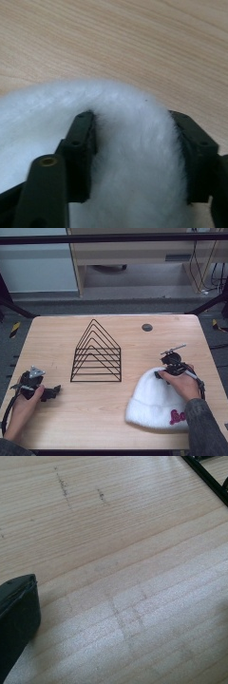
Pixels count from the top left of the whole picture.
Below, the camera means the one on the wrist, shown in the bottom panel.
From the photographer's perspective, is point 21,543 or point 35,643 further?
point 21,543

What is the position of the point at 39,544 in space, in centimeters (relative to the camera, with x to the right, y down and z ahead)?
(-4.3, -1.4, 11.8)

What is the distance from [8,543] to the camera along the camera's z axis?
119mm

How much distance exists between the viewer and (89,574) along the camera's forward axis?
10.9cm

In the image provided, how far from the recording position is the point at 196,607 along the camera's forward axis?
0.324 feet

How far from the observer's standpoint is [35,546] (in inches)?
4.63

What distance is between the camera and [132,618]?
98 mm

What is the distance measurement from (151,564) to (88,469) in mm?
84

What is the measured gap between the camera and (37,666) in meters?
0.091

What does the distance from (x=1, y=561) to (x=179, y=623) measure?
0.100 metres

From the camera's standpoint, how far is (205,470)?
5.32 inches

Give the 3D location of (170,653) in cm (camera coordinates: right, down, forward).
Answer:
(2.5, 3.7, 9.0)

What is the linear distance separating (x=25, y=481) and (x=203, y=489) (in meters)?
0.119

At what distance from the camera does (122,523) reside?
0.402ft

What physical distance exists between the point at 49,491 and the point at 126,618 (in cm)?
9.7

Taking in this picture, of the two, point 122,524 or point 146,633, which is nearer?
point 146,633

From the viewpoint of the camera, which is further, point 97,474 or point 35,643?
point 97,474

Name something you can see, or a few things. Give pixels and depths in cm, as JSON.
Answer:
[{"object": "rack", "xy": [227, 499], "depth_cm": 12.5}]
